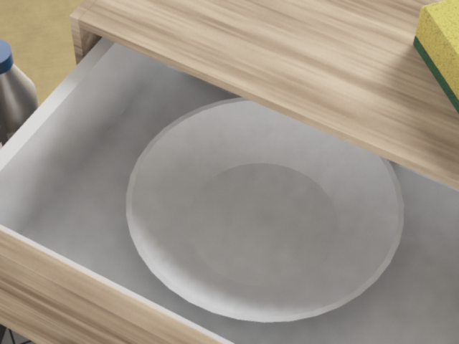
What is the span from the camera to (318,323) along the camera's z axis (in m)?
0.500

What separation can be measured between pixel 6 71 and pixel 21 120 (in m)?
0.051

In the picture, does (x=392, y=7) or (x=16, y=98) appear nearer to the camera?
(x=392, y=7)

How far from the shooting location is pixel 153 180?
529 mm

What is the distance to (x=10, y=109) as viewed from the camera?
84.9 cm

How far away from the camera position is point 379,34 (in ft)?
1.686

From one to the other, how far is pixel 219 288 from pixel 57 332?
3.29 inches

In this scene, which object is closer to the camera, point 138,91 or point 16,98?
point 138,91

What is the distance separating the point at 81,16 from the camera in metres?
0.517

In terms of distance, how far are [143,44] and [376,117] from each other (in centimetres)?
12.3

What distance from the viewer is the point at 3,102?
0.844 meters

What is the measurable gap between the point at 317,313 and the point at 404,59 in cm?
13.5

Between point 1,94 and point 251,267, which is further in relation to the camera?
point 1,94

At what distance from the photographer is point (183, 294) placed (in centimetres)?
48.0

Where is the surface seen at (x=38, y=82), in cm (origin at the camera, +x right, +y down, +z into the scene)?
(-40.7, -19.0, 213.5)

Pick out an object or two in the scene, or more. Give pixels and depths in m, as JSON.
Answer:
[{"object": "plate", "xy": [262, 213], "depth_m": 0.535}]

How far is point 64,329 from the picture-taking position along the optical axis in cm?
45.9

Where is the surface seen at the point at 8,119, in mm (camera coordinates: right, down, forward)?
(-188, -45, 852)
